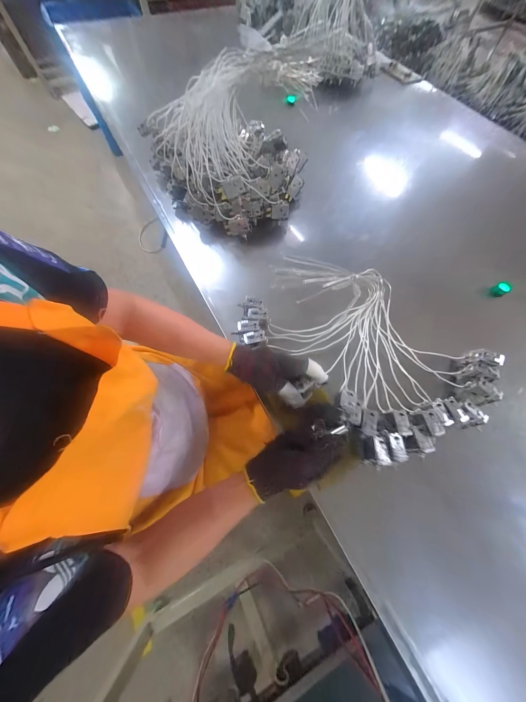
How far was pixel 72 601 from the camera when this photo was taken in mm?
224

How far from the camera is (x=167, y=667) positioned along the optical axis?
0.838 metres

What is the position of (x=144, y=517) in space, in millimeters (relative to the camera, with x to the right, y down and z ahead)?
(-184, 260, 355)

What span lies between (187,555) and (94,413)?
21.8cm

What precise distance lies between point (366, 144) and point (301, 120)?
37.6 centimetres

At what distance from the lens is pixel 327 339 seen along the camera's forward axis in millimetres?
468

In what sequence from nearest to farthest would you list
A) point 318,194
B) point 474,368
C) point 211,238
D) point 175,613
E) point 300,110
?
point 474,368 < point 211,238 < point 175,613 < point 300,110 < point 318,194

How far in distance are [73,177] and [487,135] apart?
105.27 inches

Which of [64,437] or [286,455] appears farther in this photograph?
[286,455]

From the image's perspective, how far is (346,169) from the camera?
1384 mm

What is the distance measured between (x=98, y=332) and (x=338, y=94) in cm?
144.9

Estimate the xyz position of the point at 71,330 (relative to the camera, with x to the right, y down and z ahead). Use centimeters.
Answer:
(-16.2, -1.7, 19.4)

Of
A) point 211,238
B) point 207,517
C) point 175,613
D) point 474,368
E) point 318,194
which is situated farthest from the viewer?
point 318,194

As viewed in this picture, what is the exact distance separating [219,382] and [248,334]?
20.5cm

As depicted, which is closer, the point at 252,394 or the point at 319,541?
the point at 252,394

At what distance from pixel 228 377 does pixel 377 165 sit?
1552 mm

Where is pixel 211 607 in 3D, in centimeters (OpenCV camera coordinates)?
(-23.5, 115.8, 103.1)

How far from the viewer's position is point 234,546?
3.345 ft

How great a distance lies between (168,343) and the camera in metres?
0.350

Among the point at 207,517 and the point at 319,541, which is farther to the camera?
the point at 319,541

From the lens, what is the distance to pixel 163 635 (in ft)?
3.101

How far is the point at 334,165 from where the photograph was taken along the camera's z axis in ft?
4.614

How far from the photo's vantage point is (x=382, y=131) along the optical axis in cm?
115.0
